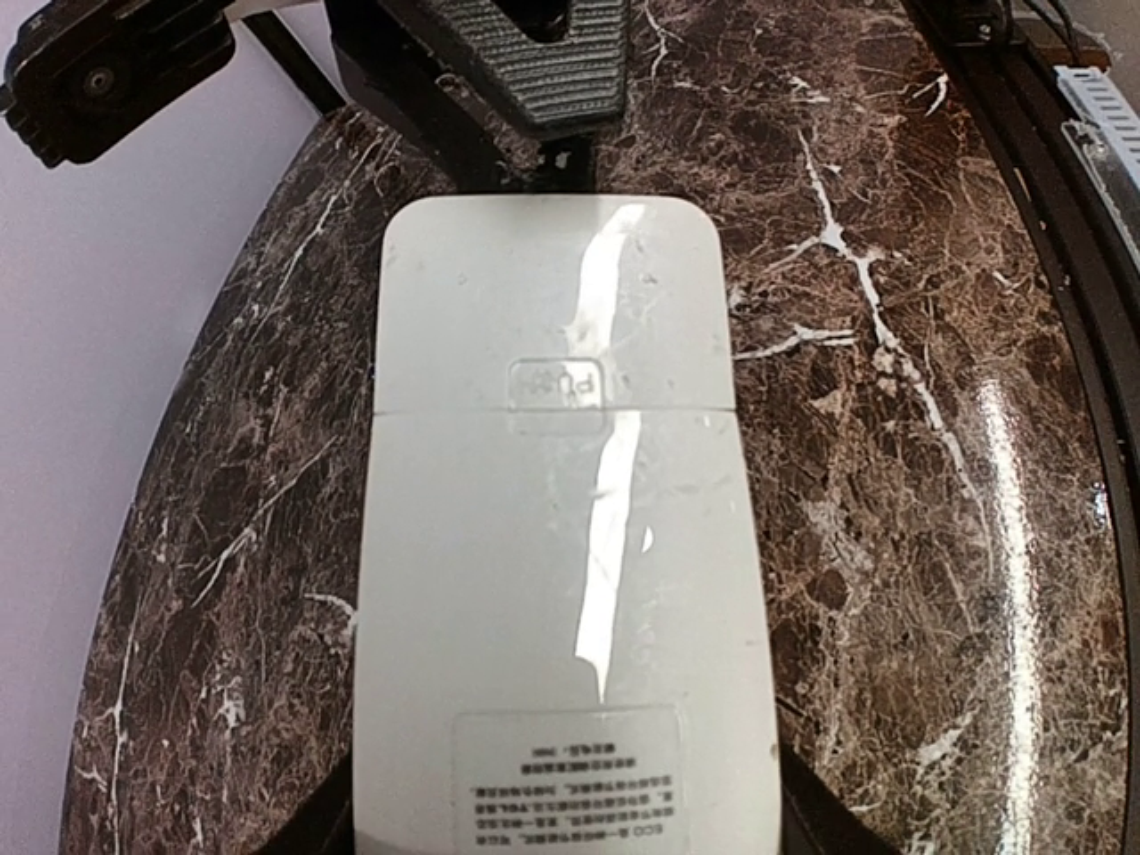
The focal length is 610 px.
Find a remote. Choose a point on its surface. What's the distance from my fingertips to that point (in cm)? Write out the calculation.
Where the fingertips would meet: pixel (569, 753), depth ≈ 9.2 cm
Remote: pixel (567, 535), depth ≈ 7.8 cm
Forward = object depth - fingertip depth = 7.8 - 9.2 = -1.4 cm
Right of the fingertips ≈ -0.1 cm
Down from the fingertips ≈ -4.0 cm
Total distance = √(forward² + right² + down²) = √((-1.4)² + (-0.1)² + (-4.0)²) = 4.2 cm
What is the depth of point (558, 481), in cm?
8.1
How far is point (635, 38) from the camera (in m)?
0.485
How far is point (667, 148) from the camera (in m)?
0.384
